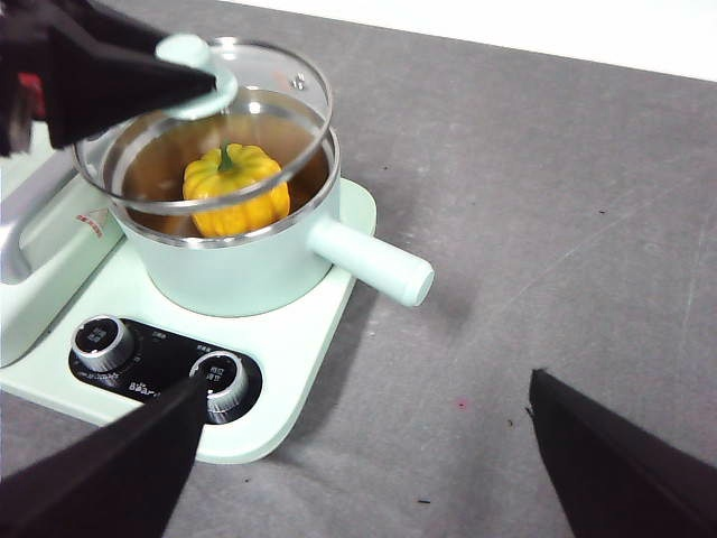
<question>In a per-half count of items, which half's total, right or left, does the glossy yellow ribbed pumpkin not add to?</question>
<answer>right</answer>
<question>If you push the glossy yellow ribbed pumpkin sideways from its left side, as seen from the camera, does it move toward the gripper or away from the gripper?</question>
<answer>toward the gripper</answer>
